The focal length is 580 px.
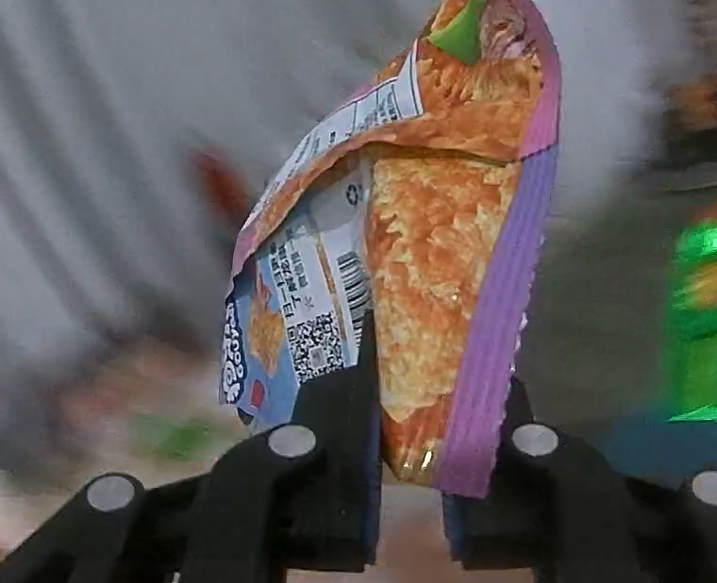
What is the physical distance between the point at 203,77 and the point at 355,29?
453 millimetres

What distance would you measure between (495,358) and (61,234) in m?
1.102

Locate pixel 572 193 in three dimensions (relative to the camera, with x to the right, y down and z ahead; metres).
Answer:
(0.534, -0.234, 1.368)

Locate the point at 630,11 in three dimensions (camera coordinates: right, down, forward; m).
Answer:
(0.775, -0.774, 1.377)

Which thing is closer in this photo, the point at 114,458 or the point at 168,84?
the point at 114,458

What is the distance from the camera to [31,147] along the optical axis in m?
0.957

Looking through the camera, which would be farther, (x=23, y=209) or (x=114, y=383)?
(x=23, y=209)

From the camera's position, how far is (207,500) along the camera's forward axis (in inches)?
2.82

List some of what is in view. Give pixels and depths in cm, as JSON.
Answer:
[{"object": "orange packet", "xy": [448, 198], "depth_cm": 9.4}]

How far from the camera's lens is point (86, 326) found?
1.074 m

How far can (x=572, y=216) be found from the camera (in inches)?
55.32

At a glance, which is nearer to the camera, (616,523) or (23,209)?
(616,523)

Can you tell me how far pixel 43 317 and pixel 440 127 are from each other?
111.8cm

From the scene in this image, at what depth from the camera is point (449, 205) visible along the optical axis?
3.69 inches

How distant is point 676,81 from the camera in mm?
1389

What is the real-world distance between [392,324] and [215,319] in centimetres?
124.9

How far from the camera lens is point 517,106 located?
0.301ft

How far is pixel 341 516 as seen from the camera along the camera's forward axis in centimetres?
7.4
